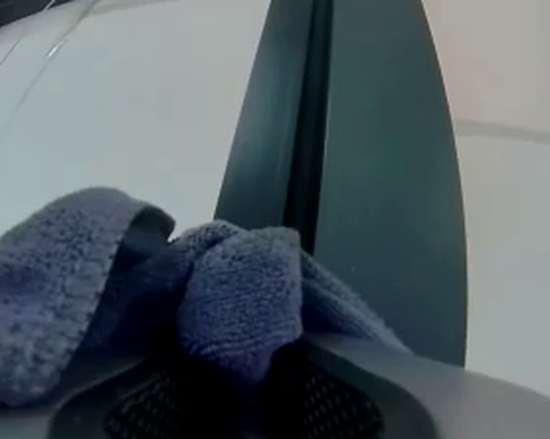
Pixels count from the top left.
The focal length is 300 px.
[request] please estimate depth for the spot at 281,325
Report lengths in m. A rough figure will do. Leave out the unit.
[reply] 0.08
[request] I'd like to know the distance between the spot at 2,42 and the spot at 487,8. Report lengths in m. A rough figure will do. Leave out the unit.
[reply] 0.90
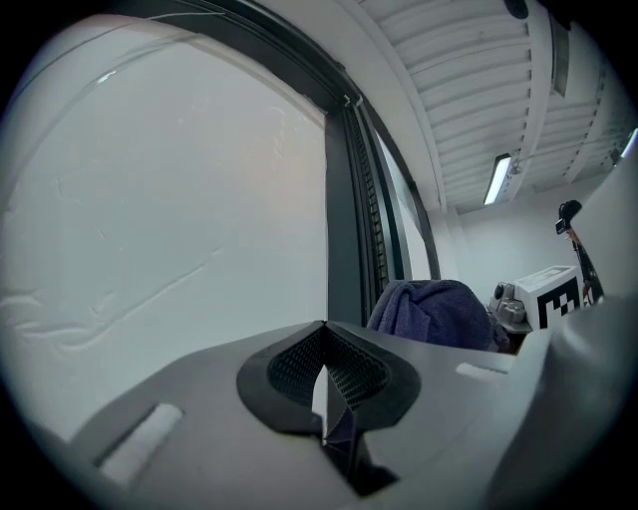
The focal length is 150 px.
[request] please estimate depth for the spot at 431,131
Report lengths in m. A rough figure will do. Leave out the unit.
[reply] 1.05
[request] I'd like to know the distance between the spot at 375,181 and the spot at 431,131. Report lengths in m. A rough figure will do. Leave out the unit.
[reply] 1.69
